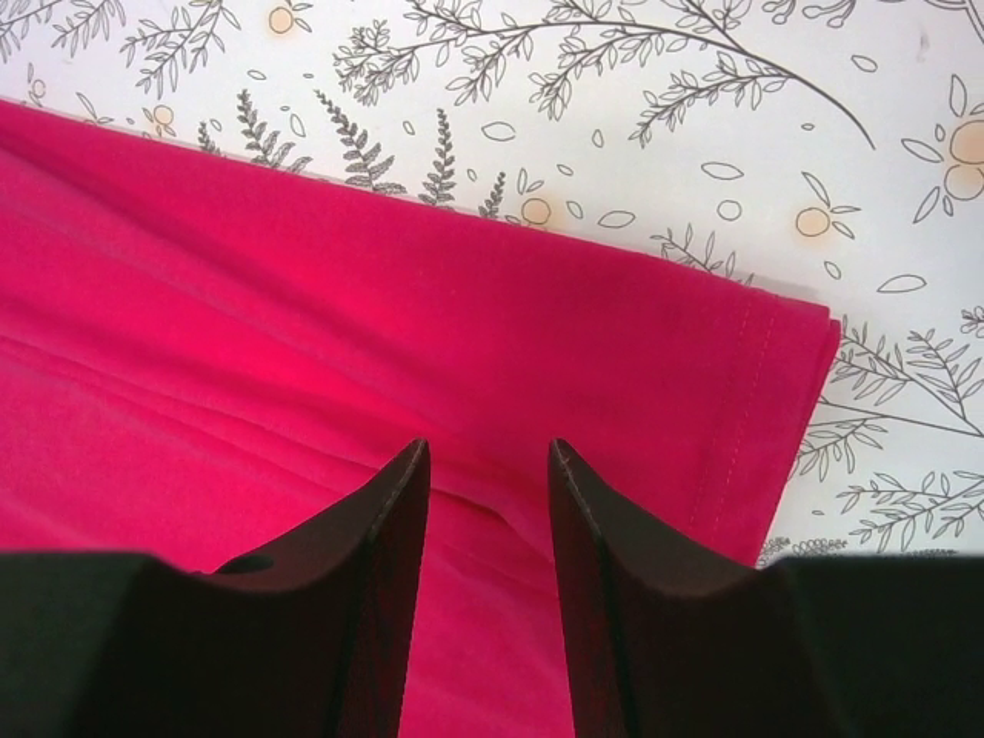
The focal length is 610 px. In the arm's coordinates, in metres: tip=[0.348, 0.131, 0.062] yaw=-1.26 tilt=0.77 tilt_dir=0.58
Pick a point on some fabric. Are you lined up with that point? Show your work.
Fabric: at (231, 334)
Spot straight below the gripper: (526, 414)
Gap right in the picture: about -0.107 m
Gap up in the picture: about 0.024 m
Picture right, in the arm's axes = (cos(yaw), sin(yaw)) = (cos(-1.26), sin(-1.26)) = (0.306, -0.952)
Picture up, in the arm's axes = (-sin(yaw), cos(yaw)) = (0.952, 0.306)
Move = gap right * picture right + gap up * picture up = -0.107 * (0.306, -0.952) + 0.024 * (0.952, 0.306) = (-0.010, 0.109) m
New position = tip + move = (0.348, 0.131) + (-0.010, 0.109) = (0.338, 0.240) m
Length of the move = sqrt((-0.010)^2 + 0.109^2) = 0.109 m
Lined up (within 0.02 m)? 0.109 >= 0.02, so no
